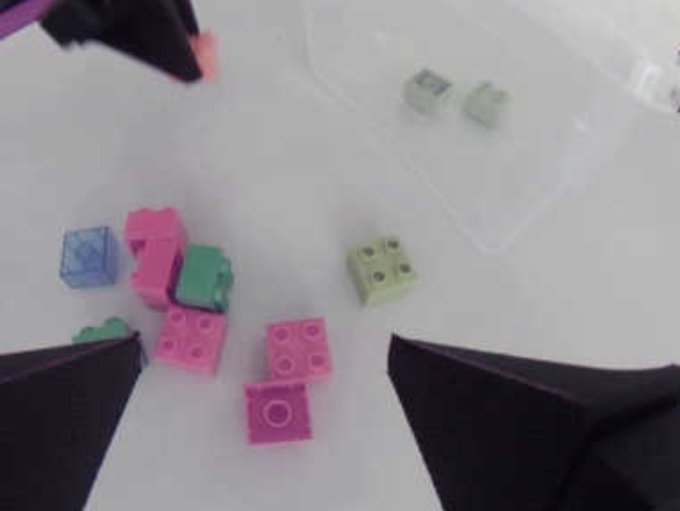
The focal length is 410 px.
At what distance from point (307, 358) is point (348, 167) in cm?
14.7

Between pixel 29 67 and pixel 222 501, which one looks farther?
pixel 29 67

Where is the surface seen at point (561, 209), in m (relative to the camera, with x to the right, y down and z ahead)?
(0.182, -0.034, 0.295)

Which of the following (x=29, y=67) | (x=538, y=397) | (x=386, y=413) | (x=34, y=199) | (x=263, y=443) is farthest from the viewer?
(x=29, y=67)

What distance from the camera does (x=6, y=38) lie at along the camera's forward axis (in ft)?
1.209

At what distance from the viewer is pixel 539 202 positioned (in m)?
0.293

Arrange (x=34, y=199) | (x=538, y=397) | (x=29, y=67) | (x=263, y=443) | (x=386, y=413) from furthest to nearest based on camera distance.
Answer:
(x=29, y=67), (x=34, y=199), (x=386, y=413), (x=263, y=443), (x=538, y=397)

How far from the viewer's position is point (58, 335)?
20.3cm

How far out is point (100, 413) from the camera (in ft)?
0.234

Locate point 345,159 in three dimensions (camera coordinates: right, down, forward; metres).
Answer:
(0.005, -0.069, 0.291)

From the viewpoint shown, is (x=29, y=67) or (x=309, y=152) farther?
(x=29, y=67)

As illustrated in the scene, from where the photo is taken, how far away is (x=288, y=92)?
32.4 cm

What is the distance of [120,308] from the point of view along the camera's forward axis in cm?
21.8

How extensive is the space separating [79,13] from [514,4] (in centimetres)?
19.9

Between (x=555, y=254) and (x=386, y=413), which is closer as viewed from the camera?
(x=386, y=413)

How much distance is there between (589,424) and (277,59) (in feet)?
1.238

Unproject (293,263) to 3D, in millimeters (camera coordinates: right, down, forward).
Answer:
(-28, 5, 247)

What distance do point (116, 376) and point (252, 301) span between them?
152mm

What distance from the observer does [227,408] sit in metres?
0.200

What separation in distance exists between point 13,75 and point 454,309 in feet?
1.673

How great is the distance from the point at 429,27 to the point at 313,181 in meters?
0.132

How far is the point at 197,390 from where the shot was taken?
0.203 m

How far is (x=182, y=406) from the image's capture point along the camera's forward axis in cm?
19.7
